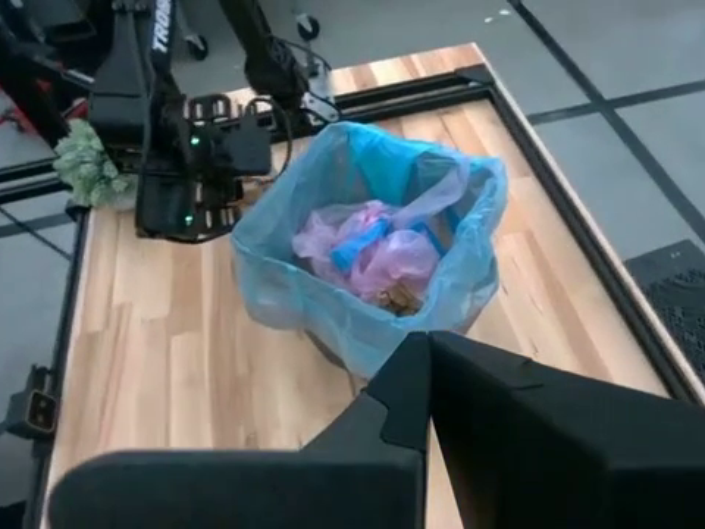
1. What's the distance to the surface at (147, 356) from the camera position?
25.4 inches
2. Let me know whether the surface at (682, 182) is farther from the camera than 100 inches. Return a boolean.
False
3. I need to know: is the surface at (342, 297) nearer the camera than the surface at (80, 31) is? Return a boolean.
True
